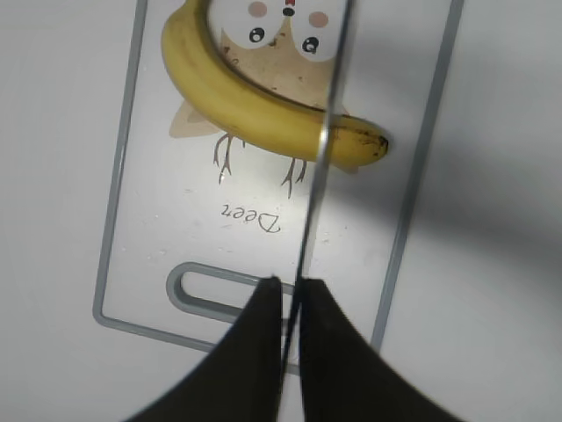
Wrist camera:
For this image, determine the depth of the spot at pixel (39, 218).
about 34.1 centimetres
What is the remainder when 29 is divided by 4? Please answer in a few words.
The remainder is 1
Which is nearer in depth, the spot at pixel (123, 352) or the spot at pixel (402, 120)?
the spot at pixel (402, 120)
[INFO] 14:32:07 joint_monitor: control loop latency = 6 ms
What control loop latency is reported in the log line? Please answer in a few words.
6 ms
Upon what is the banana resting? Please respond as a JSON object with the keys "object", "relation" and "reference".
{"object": "banana", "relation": "on", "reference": "board with a cartoon animal printed on it"}
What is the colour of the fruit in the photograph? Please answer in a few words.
Yellow with dark tips
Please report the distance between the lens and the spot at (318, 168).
about 30.2 centimetres
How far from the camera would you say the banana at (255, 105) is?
about 27.2 centimetres
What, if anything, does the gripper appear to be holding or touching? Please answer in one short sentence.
The gripper appears to be holding a long, thin, greyish object.
